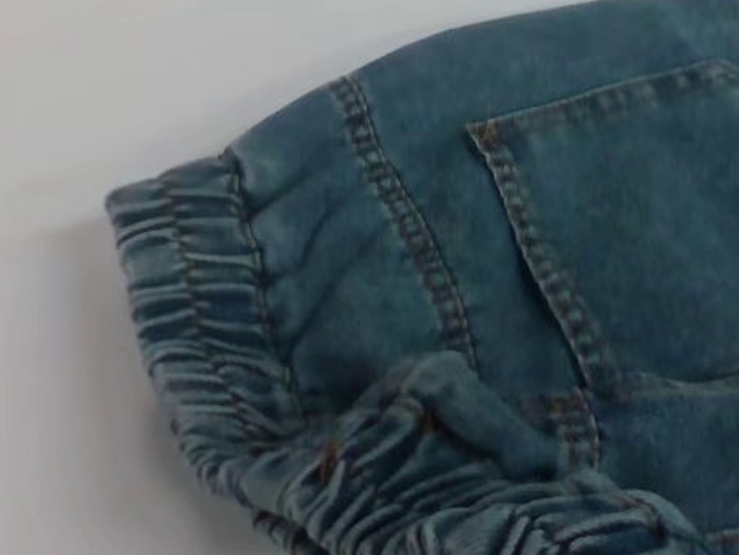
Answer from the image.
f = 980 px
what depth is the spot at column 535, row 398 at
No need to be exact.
31 cm
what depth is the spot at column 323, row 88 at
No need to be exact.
35 cm
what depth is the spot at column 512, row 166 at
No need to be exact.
35 cm
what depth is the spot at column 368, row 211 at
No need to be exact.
34 cm
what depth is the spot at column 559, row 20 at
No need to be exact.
39 cm
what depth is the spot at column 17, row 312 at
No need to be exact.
32 cm
